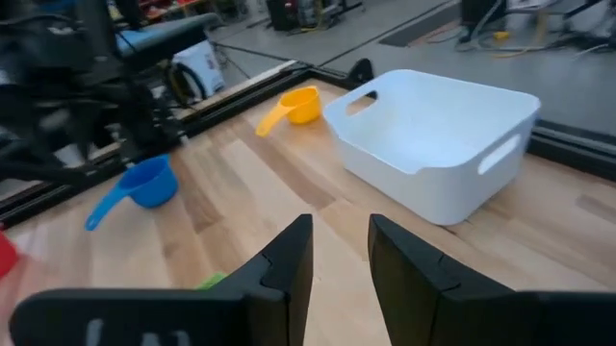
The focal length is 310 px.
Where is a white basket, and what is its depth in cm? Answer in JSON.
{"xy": [433, 144], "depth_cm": 41.2}
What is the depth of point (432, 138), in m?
0.42
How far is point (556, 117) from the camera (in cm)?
198.5
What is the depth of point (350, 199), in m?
0.37
